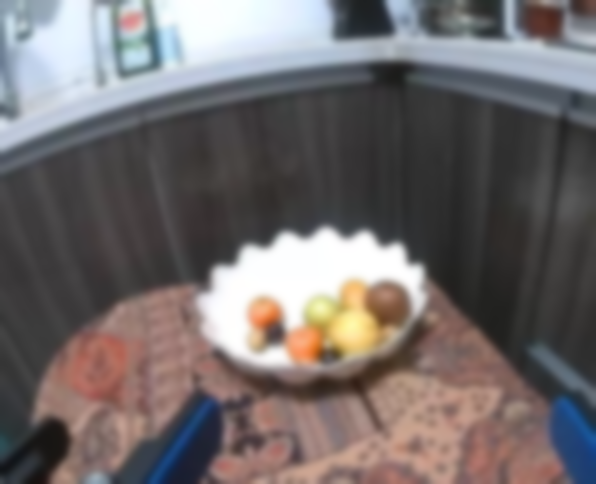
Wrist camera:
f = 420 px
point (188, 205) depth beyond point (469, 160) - 149 mm
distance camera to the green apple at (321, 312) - 492 mm
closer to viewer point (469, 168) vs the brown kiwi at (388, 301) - the brown kiwi at (388, 301)
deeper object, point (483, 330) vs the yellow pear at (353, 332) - point (483, 330)
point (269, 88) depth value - 654 mm
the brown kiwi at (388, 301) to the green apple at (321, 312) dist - 86 mm
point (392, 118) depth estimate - 737 mm
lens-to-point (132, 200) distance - 668 mm
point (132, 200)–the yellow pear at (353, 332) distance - 446 mm
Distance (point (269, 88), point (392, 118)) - 239 mm
